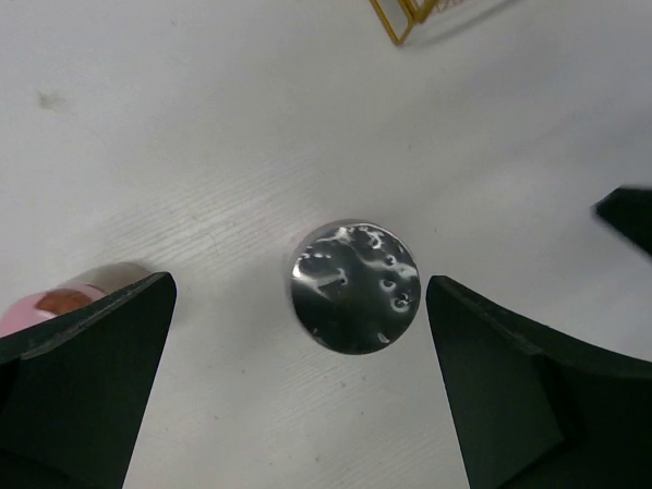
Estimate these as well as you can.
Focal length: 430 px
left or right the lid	Right
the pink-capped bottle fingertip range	14.4 centimeters
